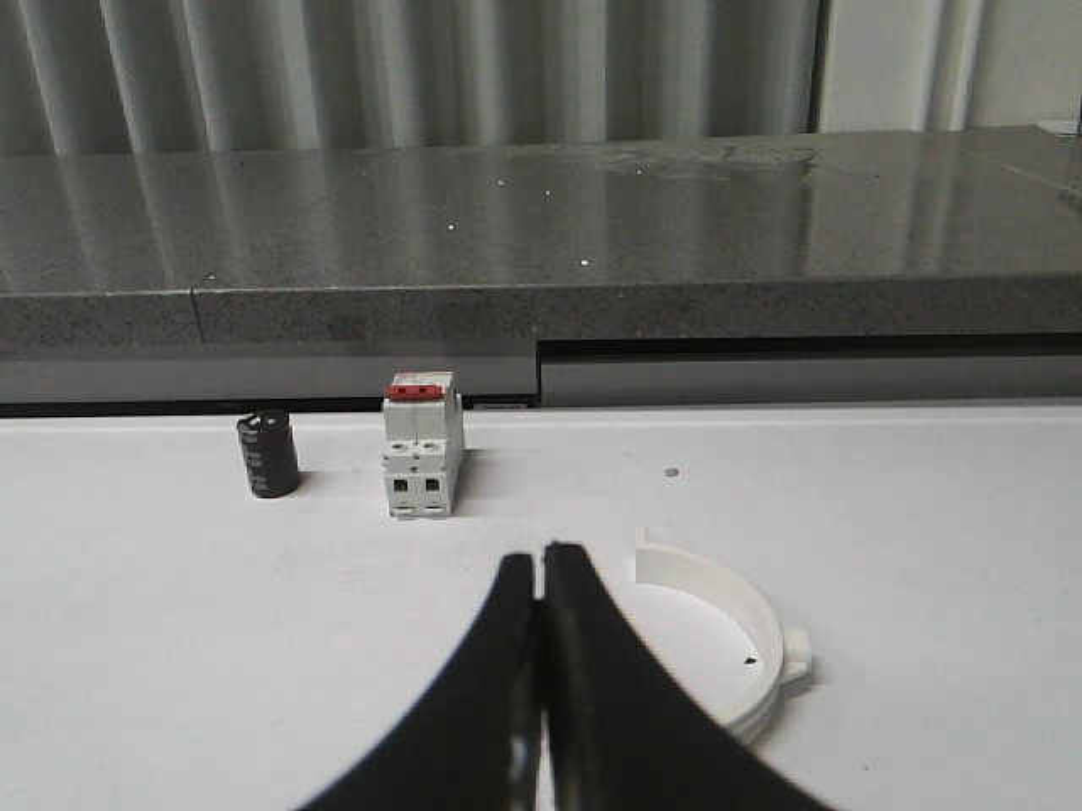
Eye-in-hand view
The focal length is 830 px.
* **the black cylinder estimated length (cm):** 5
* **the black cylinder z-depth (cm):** 49
